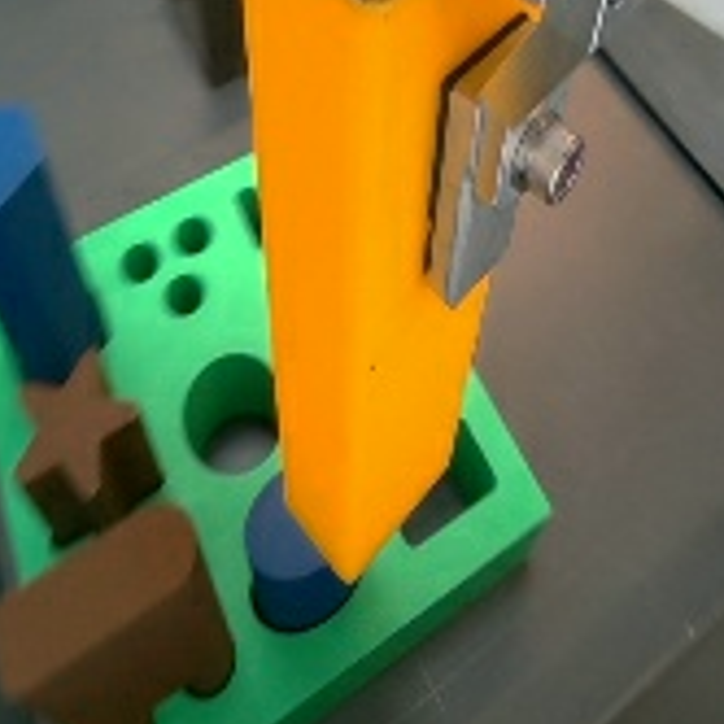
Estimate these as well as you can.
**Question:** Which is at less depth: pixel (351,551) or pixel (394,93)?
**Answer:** Pixel (394,93).

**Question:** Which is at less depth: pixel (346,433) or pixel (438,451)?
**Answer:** Pixel (346,433).

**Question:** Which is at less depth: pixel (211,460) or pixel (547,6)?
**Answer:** Pixel (547,6).

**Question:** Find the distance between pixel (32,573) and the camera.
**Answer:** 310 millimeters.

